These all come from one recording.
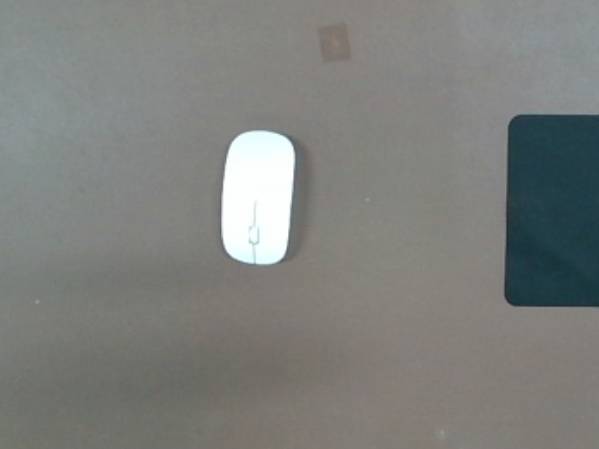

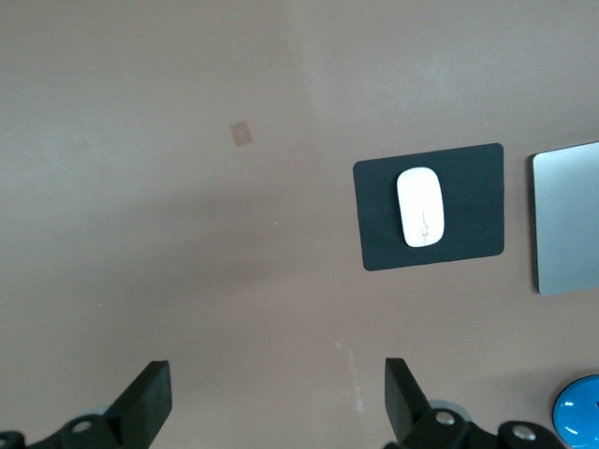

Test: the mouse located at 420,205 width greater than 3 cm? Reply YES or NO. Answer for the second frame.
YES

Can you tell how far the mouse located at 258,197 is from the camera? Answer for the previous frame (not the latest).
The mouse located at 258,197 has a depth from the camera of 55.8 cm.

